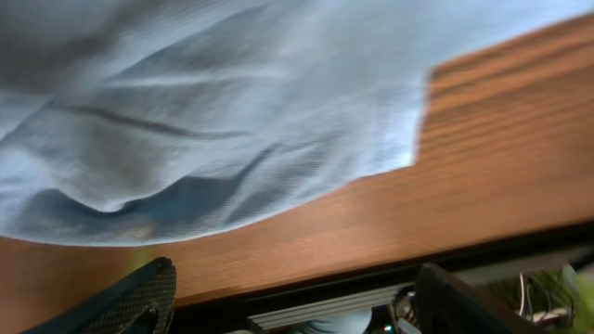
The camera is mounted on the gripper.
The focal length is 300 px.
1. Of the spot at pixel 397,184 and the spot at pixel 151,31, which is a longer way from the camera?
[a] the spot at pixel 397,184
[b] the spot at pixel 151,31
[a] the spot at pixel 397,184
2. The spot at pixel 239,125 is how far from the spot at pixel 205,26?
[a] 11 cm
[b] 4 cm
[c] 8 cm
[d] 5 cm
[b] 4 cm
3. In terms of distance from the camera, does the spot at pixel 239,125 exceed the spot at pixel 205,26?
[a] No
[b] Yes
[b] Yes
4. Let me check the distance from the spot at pixel 118,19 to the spot at pixel 397,184.
[a] 25 cm
[b] 7 cm
[c] 45 cm
[d] 13 cm
[d] 13 cm
5. Determine whether the spot at pixel 32,96 is located at a distance greater than 4 cm from the camera.
[a] Yes
[b] No
[a] Yes
6. Estimate the distance from the camera to the spot at pixel 323,24.
[a] 17 cm
[b] 8 cm
[c] 2 cm
[d] 4 cm
[b] 8 cm
7. Using depth, how far is the spot at pixel 32,96 from the spot at pixel 323,24?
[a] 4 cm
[b] 9 cm
[b] 9 cm
8. What's the depth of the spot at pixel 118,19 in this frame?
[a] 15 cm
[b] 2 cm
[c] 4 cm
[d] 7 cm
[d] 7 cm
